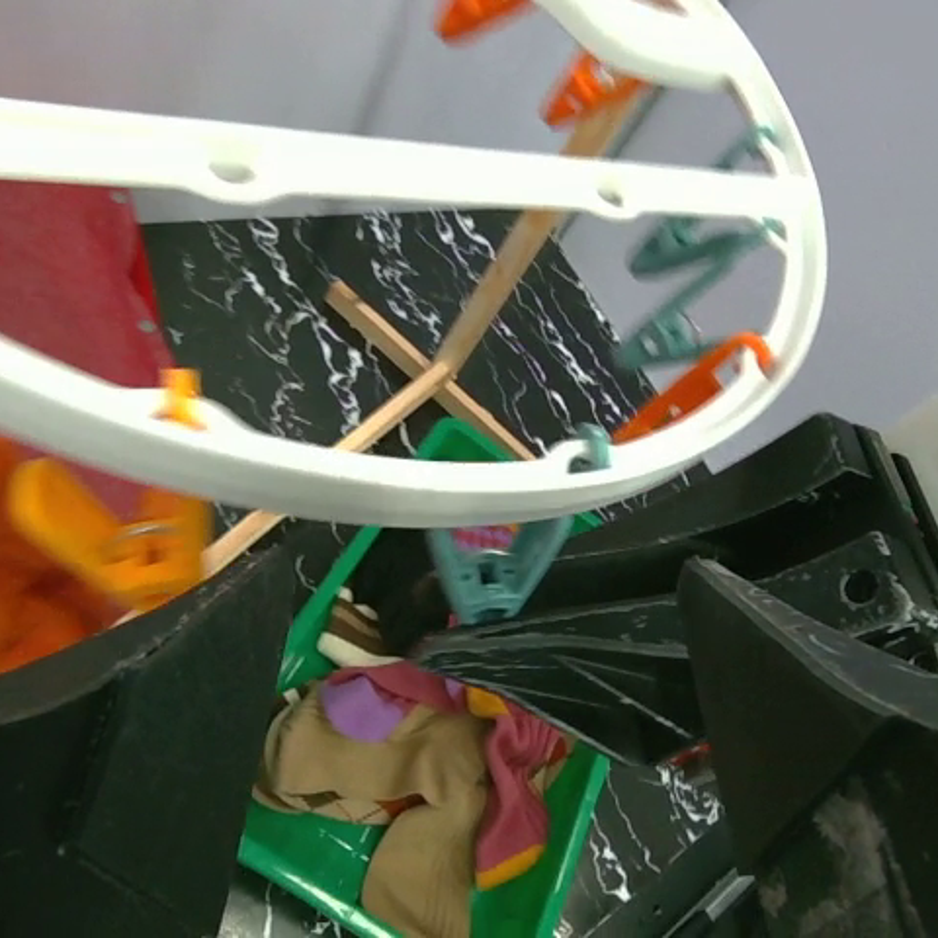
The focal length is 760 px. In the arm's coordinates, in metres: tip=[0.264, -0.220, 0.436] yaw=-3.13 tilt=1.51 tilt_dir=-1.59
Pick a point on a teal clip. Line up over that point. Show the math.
Teal clip: at (489, 585)
Going straight down, the gripper lands at: (186, 877)
Gap right in the image: about 0.018 m
Gap up in the image: about 0.021 m
Image right, in the arm's axes = (cos(yaw), sin(yaw)) = (cos(-3.13), sin(-3.13)) = (-1.000, -0.012)
Image up, in the arm's axes = (-sin(yaw), cos(yaw)) = (0.012, -1.000)
Move = gap right * image right + gap up * image up = 0.018 * (-1.000, -0.012) + 0.021 * (0.012, -1.000) = (-0.018, -0.021) m
Target = tip + move = (0.264, -0.220) + (-0.018, -0.021) = (0.246, -0.241) m
Distance to move = sqrt((-0.018)^2 + (-0.021)^2) = 0.028 m
Already lined up (within 0.02 m)? 0.028 >= 0.02, so no
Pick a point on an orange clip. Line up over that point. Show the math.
Orange clip: at (698, 382)
Going straight down, the gripper lands at: (186, 877)
Gap right in the image: about 0.060 m
Gap up in the image: about 0.072 m
Image right, in the arm's axes = (cos(yaw), sin(yaw)) = (cos(-3.13), sin(-3.13)) = (-1.000, -0.012)
Image up, in the arm's axes = (-sin(yaw), cos(yaw)) = (0.012, -1.000)
Move = gap right * image right + gap up * image up = 0.060 * (-1.000, -0.012) + 0.072 * (0.012, -1.000) = (-0.059, -0.073) m
Target = tip + move = (0.264, -0.220) + (-0.059, -0.073) = (0.205, -0.293) m
Distance to move = sqrt((-0.059)^2 + (-0.073)^2) = 0.094 m
Already lined up (within 0.02 m)? 0.094 >= 0.02, so no
